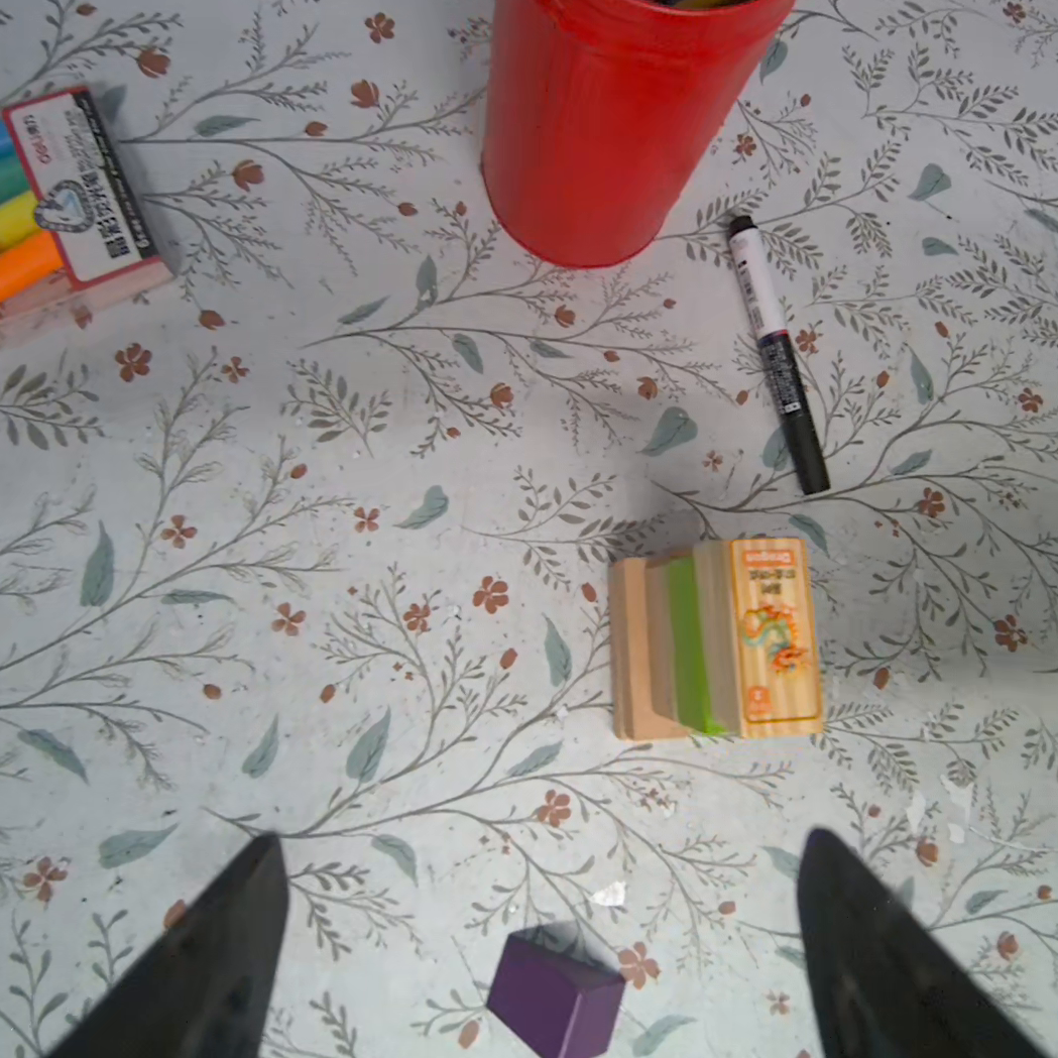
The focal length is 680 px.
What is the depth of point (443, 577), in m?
0.33
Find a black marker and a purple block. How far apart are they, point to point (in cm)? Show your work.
Black marker: at (745, 241), depth ≈ 36.7 cm
Purple block: at (557, 997), depth ≈ 28.0 cm
Difference across the image ≈ 33.6 cm
Depth difference = 36.7 - 28.0 = 8.7 cm
Straight-line distance = √(difference across the image² + depth difference²) = √(33.6² + 8.7²) = 34.7 cm
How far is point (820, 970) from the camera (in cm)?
8.7
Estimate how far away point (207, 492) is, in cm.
31.6
